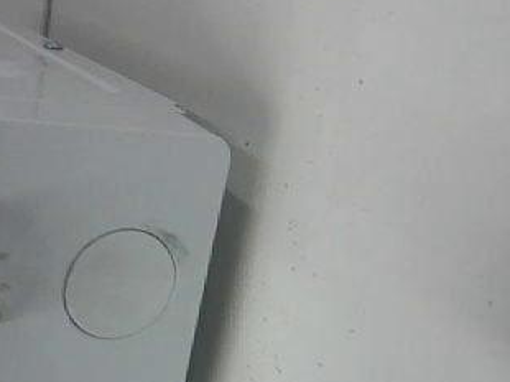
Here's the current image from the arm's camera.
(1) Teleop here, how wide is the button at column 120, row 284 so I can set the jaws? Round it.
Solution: around 3cm
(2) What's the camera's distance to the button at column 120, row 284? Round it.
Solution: around 24cm
